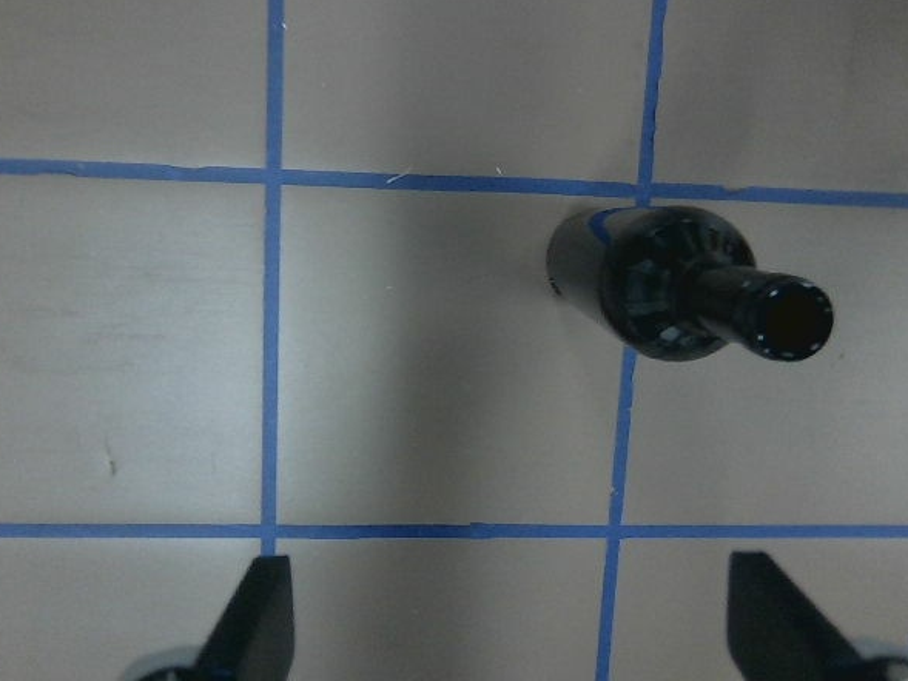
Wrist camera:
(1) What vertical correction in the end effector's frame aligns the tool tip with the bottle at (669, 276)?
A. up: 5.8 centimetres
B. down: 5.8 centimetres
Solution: A. up: 5.8 centimetres
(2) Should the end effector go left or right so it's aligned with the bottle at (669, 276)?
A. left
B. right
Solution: B. right
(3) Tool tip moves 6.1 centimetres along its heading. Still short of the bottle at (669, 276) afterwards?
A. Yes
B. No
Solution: A. Yes
